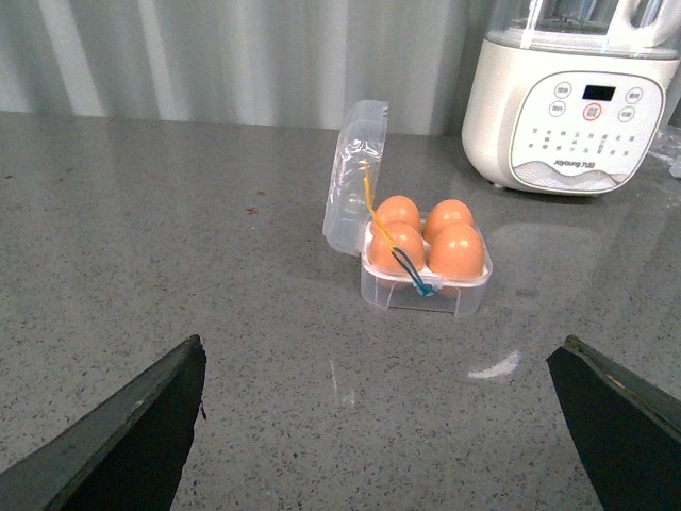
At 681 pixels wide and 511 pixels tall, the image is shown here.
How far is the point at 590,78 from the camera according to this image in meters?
0.43

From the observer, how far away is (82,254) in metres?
0.37

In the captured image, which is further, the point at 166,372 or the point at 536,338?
the point at 536,338

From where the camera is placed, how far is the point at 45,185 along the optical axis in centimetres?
49.2

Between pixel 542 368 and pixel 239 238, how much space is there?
0.28 meters

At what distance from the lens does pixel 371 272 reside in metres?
0.32

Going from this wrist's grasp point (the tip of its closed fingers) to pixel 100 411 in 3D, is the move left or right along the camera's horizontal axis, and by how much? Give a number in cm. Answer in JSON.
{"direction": "left", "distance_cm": 5.0}

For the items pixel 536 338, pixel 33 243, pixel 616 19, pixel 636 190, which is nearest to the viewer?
pixel 536 338

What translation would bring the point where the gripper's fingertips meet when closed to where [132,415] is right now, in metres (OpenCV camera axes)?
(-0.044, 0.005, -0.030)

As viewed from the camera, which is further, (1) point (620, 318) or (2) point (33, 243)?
(2) point (33, 243)

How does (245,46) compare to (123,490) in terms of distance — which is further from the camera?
(245,46)

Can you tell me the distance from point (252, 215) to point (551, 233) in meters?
0.32

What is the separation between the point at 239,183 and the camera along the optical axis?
1.715ft

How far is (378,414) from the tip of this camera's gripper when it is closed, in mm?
162

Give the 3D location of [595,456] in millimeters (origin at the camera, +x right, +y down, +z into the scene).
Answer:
(52, 40, 86)

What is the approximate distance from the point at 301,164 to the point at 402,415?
0.42m

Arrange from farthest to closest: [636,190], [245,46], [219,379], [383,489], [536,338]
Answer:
[245,46] → [636,190] → [536,338] → [219,379] → [383,489]

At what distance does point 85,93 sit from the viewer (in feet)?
2.38

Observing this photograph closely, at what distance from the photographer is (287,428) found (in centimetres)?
23.8

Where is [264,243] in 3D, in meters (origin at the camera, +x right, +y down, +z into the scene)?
(-0.072, -0.018, 0.406)

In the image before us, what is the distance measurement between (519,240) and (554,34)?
0.775 ft

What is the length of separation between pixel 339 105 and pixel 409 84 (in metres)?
0.12

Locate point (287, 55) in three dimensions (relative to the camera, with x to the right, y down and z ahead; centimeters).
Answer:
(-8.5, -33.8, 69.3)

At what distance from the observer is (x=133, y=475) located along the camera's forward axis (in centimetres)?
7.2

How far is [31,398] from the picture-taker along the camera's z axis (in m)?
0.25

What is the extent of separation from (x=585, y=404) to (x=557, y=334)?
0.836 ft

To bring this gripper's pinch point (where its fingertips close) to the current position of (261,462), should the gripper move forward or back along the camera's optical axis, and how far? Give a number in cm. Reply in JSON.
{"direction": "forward", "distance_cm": 11.8}
